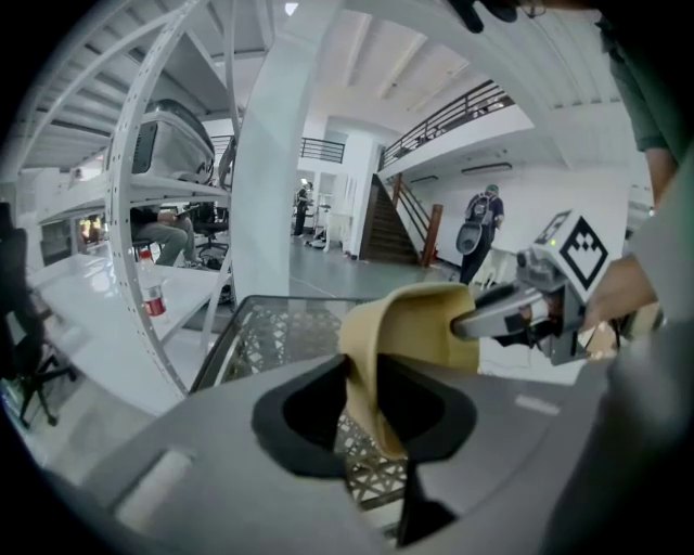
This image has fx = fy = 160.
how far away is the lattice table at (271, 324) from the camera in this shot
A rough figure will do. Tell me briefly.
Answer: Somewhere near 0.4 meters.
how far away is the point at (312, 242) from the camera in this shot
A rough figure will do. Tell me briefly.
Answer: Somewhere near 3.2 meters.
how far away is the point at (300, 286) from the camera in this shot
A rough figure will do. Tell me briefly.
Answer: Somewhere near 1.5 meters.
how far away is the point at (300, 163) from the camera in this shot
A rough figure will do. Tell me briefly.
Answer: Somewhere near 4.9 meters.
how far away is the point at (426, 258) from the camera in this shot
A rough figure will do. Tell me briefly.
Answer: Somewhere near 3.3 meters.
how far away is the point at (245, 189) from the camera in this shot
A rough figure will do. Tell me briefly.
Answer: Somewhere near 0.5 meters.
